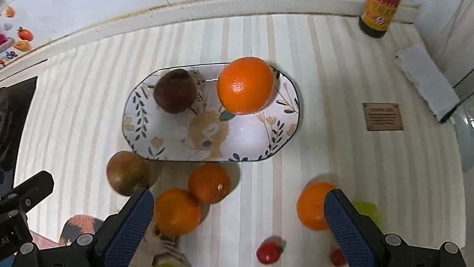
### Which way should the wrist shift in the image, right or left, to go from hovering above the large orange at column 245, row 84 to hovering above the reddish apple?
left

### Which side edge of the image, left or right, would the small brown card at column 383, row 116 reach first if pushed sideways along the shortest route out?
right

### In a mirror-image copy of this photo, is the small brown card at column 383, row 116 to the right or left of the dark brown fruit at column 176, row 90?
left

### In a list sorted by decreasing x-coordinate, would an object exactly at the image centre come after or before the reddish apple?
before

### If the photo is revealed on screen with a downward wipe, which of the reddish apple or the large orange at column 245, row 84 shows up first?
the large orange

